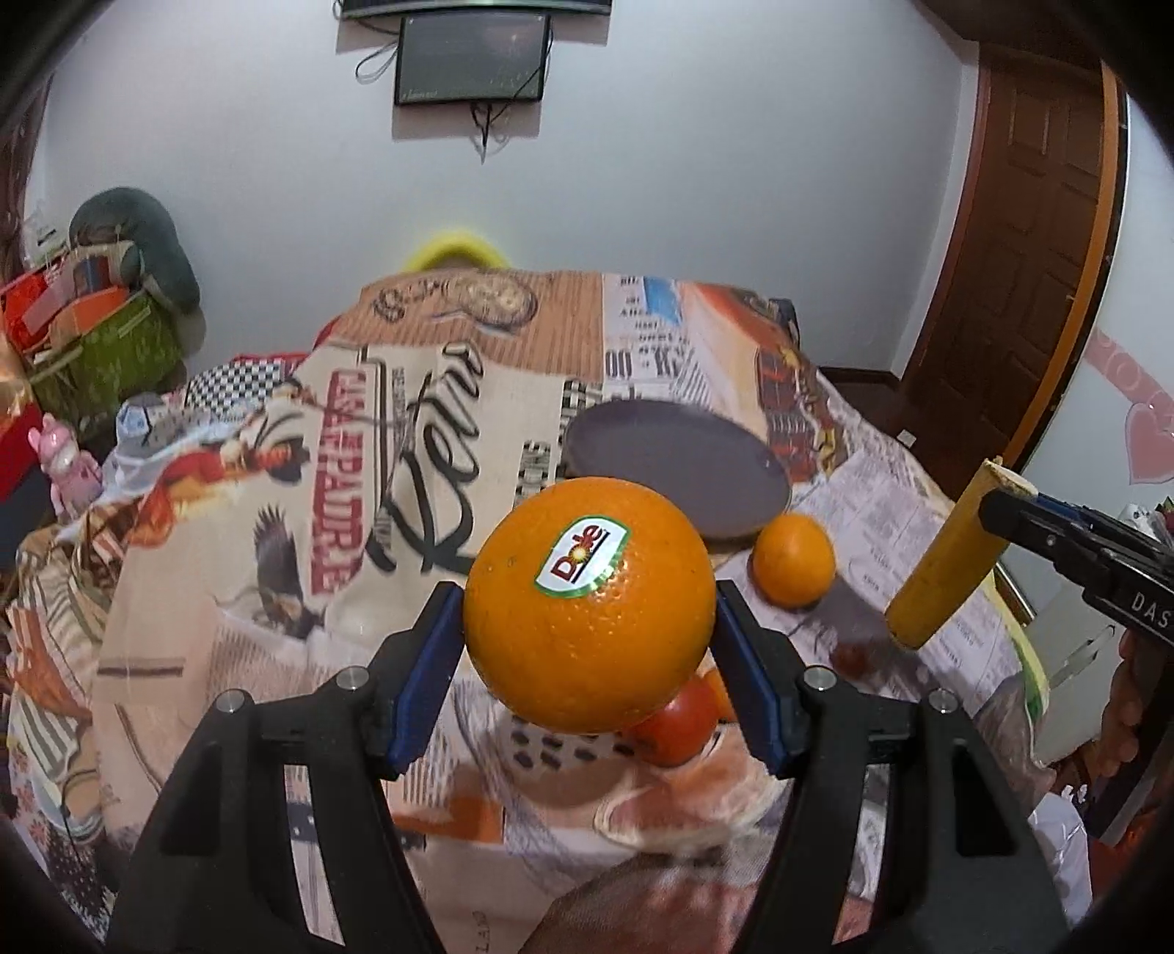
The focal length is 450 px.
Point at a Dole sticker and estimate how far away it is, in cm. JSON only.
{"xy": [585, 558], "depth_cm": 9.1}
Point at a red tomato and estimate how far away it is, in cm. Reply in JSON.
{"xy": [674, 733], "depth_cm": 17.7}
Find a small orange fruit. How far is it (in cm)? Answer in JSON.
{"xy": [792, 561], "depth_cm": 26.0}
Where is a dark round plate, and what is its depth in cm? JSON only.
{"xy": [727, 481], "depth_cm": 37.2}
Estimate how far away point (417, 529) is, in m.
0.288
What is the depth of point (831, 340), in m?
1.749
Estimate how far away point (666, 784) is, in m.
0.175
